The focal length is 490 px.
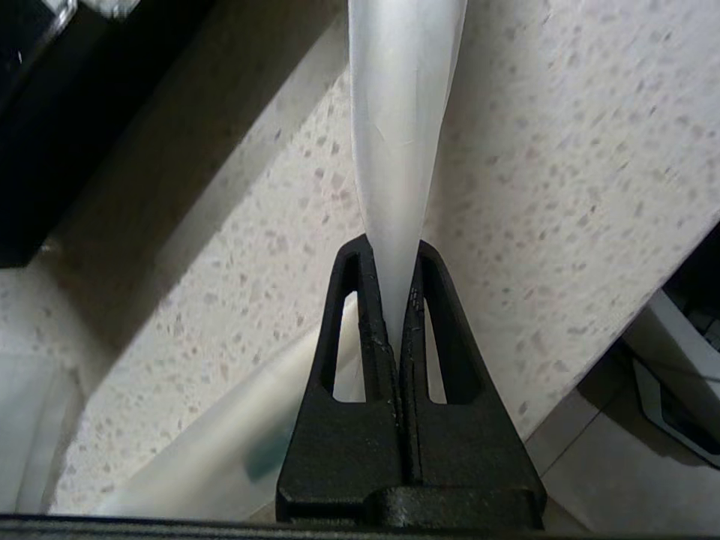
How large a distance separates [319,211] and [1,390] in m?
0.122

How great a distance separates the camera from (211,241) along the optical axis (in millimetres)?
166

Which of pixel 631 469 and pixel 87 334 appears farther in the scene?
pixel 631 469

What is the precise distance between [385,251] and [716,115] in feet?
0.364

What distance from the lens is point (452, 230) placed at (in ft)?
0.508

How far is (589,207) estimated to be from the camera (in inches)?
5.90

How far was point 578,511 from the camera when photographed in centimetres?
92.5

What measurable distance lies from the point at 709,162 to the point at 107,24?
0.569 ft

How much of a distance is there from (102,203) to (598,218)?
16.5 cm

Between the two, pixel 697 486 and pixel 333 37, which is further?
pixel 697 486

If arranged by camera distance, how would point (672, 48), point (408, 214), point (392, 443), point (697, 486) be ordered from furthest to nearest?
1. point (697, 486)
2. point (672, 48)
3. point (408, 214)
4. point (392, 443)

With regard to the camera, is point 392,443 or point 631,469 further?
point 631,469

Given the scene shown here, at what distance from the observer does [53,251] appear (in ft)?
0.573

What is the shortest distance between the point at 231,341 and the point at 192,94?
86 millimetres

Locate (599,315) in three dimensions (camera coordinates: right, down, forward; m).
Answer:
(0.073, 0.014, 0.150)

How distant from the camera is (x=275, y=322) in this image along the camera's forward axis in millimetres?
163

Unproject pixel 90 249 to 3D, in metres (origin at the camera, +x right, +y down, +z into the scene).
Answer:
(-0.097, -0.007, 0.173)

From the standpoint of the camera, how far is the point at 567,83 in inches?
5.90

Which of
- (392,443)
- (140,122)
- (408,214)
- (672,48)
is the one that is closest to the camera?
(392,443)

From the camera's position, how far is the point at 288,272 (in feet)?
0.533

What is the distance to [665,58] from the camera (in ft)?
0.480

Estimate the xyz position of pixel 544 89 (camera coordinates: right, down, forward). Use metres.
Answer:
(0.056, -0.055, 0.151)

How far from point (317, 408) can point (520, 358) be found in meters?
0.091
